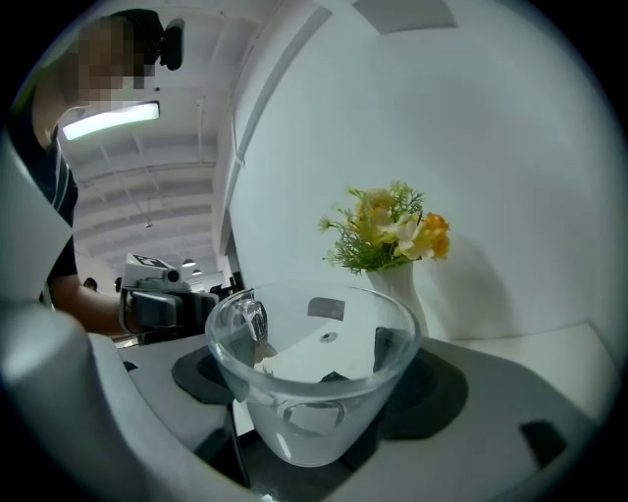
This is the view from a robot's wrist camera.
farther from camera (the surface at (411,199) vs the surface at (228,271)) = surface at (228,271)
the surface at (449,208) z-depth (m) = 0.24
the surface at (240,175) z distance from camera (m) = 1.27
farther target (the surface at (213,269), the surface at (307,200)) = surface at (213,269)
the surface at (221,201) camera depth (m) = 2.17
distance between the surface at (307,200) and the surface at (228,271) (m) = 5.31
